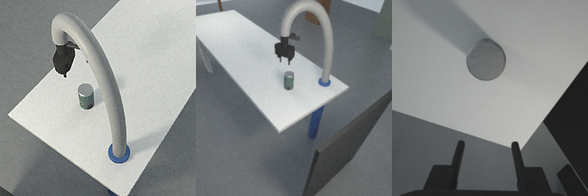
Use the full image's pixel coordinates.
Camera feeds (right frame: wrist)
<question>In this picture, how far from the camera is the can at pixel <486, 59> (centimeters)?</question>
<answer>20.7 cm</answer>
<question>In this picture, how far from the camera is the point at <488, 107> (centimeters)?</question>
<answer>38.6 cm</answer>
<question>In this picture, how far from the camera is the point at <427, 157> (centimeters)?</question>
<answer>146.4 cm</answer>
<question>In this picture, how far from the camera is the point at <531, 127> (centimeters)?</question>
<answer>42.4 cm</answer>
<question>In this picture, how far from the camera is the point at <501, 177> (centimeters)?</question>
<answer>165.6 cm</answer>
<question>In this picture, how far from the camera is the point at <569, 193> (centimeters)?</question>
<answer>141.2 cm</answer>
